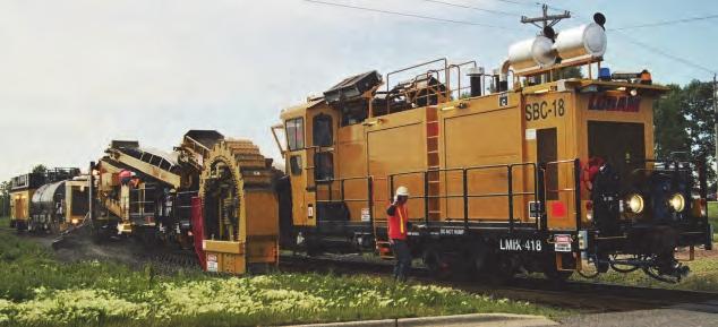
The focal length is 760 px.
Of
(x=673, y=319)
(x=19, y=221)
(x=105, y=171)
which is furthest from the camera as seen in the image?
(x=19, y=221)

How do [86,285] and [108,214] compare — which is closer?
[86,285]

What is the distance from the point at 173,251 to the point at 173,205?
201 cm

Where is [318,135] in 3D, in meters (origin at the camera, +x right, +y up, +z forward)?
(-0.89, 0.63, 16.75)

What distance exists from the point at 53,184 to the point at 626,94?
3290cm

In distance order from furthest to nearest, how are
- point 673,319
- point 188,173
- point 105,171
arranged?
point 105,171
point 188,173
point 673,319

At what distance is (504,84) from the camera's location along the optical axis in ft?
43.3

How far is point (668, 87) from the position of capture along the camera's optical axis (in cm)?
1286

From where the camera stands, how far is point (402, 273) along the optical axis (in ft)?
39.9

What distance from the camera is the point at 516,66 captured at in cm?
1277

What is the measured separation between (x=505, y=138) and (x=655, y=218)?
2654 millimetres

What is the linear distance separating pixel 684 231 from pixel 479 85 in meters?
4.25

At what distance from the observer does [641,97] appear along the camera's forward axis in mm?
12680

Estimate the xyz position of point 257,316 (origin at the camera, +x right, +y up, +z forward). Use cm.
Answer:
(-114, -172, 852)

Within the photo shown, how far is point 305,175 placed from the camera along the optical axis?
16.7m

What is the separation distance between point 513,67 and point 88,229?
1692 cm

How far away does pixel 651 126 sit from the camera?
12852 mm

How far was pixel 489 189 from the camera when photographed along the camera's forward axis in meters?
13.0

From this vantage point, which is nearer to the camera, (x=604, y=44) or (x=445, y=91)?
(x=604, y=44)

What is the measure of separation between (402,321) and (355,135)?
316 inches

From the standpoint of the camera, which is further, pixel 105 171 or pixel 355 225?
pixel 105 171

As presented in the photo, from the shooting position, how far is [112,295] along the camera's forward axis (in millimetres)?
9695

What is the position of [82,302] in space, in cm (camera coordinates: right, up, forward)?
(-324, -163, 887)
